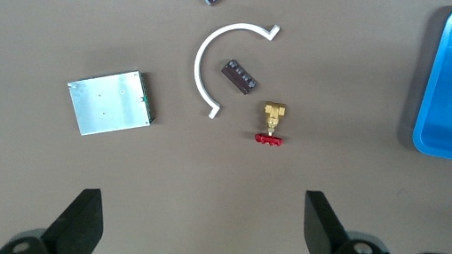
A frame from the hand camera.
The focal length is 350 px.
in the cam frame, jaws up or down toward the white curved clamp
Answer: up
From the jaws, how far left or right is the white curved clamp? Report lengths in centimeters.
Answer: 8.4 cm to the right
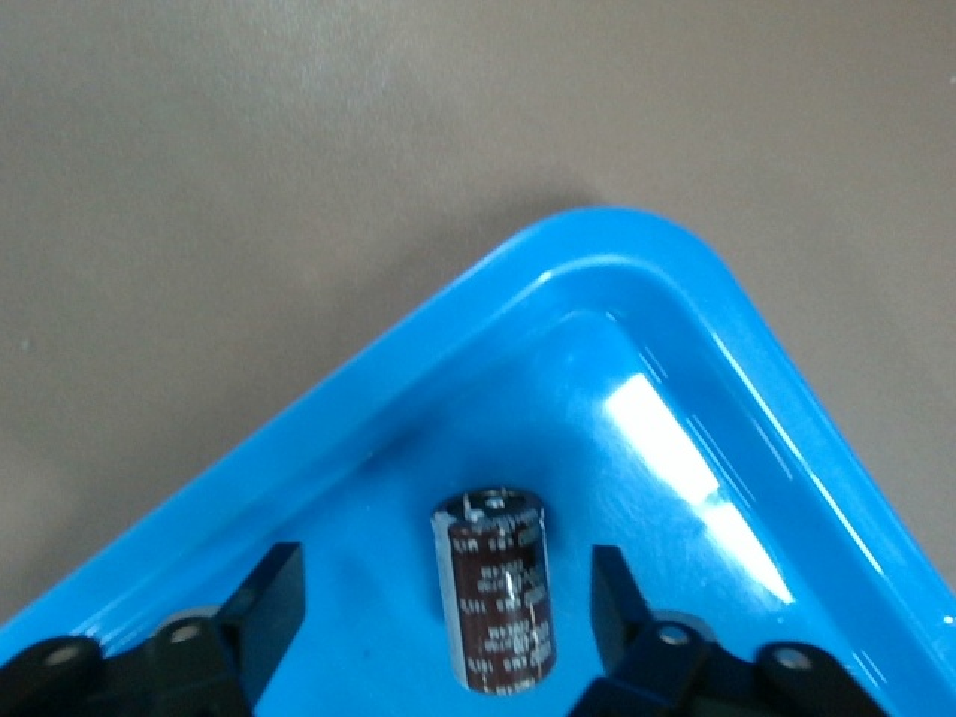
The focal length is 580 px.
in the cam frame, jaws up or down toward the dark brown cylindrical capacitor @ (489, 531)
Answer: up
From the jaws, how far left or right is the dark brown cylindrical capacitor? Report lengths in centimeters.
Answer: 1.2 cm to the right
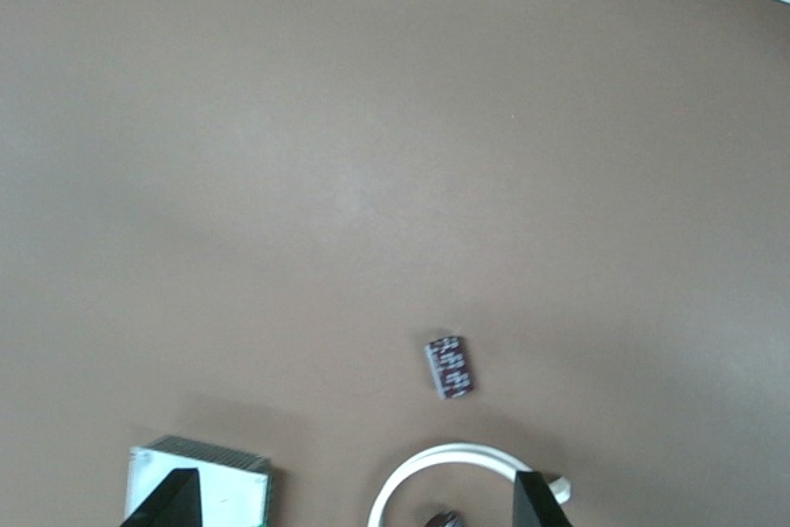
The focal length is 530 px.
From the jaws, how far left or right is the white curved clamp? Report lengths in centimeters.
Answer: 9.7 cm to the right
